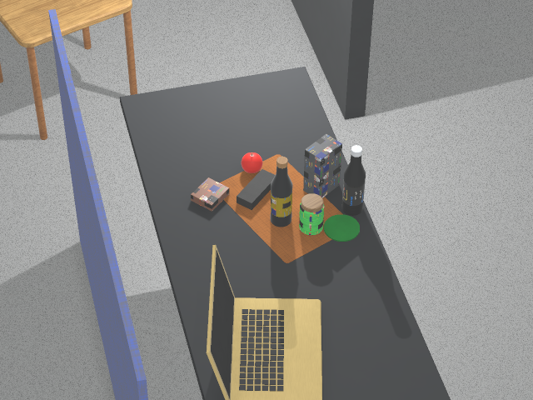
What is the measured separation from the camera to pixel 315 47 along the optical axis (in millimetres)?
5242

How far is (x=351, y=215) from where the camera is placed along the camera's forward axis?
3.784 metres

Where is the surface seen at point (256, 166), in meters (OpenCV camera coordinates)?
(-0.030, -0.098, 3.863)

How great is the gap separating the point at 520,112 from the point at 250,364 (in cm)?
205.3

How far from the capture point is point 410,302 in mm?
4374

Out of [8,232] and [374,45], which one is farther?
[374,45]

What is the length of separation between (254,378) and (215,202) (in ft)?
2.034

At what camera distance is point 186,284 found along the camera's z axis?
3.600 meters

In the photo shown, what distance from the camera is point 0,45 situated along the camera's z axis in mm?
5292

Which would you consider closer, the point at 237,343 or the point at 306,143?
the point at 237,343

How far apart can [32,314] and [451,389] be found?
1.361 m

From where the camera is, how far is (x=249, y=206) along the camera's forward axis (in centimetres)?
379.1

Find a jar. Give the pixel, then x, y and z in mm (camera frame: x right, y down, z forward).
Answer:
[311,214], at (124, 40, 3663)

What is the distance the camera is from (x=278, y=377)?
3.367m

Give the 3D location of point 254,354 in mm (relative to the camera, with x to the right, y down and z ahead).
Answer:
(-31, 395, 3420)

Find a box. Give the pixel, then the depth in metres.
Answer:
(322, 166), 3.734 metres

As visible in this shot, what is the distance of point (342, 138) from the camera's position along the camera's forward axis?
4.923 meters

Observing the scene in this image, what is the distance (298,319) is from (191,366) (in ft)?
2.567

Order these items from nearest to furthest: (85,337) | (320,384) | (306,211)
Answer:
(320,384), (306,211), (85,337)
